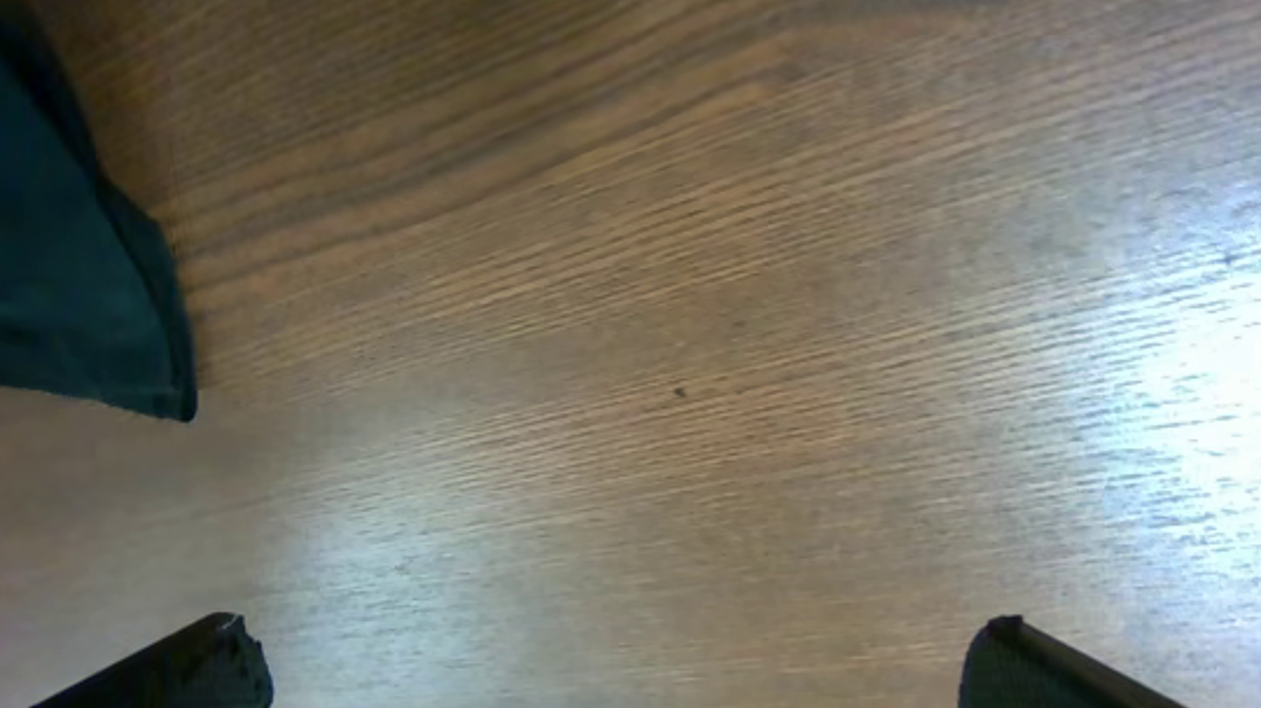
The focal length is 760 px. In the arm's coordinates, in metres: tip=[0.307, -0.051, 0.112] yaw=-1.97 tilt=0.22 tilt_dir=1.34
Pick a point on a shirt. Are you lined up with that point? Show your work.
Shirt: pixel (1, 239)
Going straight down, the gripper lands at: (713, 309)
Gap right in the image ≈ -0.230 m
Gap up in the image ≈ 0.004 m
Image right, in the arm's axes = (cos(yaw), sin(yaw)) = (cos(-1.97), sin(-1.97)) = (-0.389, -0.921)
Image up, in the arm's axes = (-sin(yaw), cos(yaw)) = (0.921, -0.389)
Move = gap right * image right + gap up * image up = -0.230 * (-0.389, -0.921) + 0.004 * (0.921, -0.389) = (0.093, 0.210) m
Goal = tip + move = (0.307, -0.051) + (0.093, 0.210) = (0.400, 0.159) m
Distance to move = sqrt(0.093^2 + 0.210^2) = 0.230 m
Lined up (within 0.02 m)? 0.230 >= 0.02, so no
